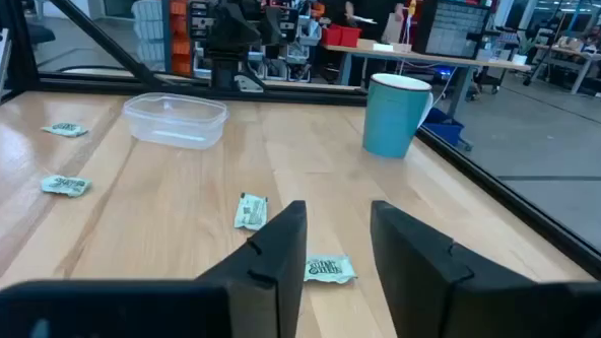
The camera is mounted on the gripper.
how far left-right is the cup @ <399, 98> relative to the hand
=> 0.128 m right.
How far forward must the end effector still travel before its fingertips draw level with the cup @ <399, 98>?
=> 0.389 m.
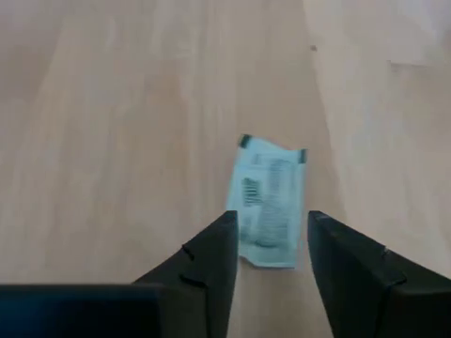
How far forward must the end effector still travel before its fingertips draw level with the green-and-white packet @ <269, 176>?
=> 0.031 m.
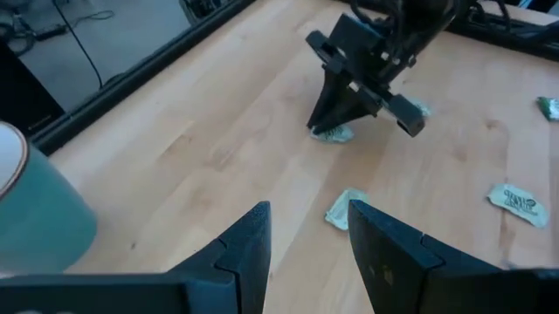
How far forward must the end effector still travel before its fingertips draw level with the pale green packet @ <507, 196>?
=> 0.182 m.
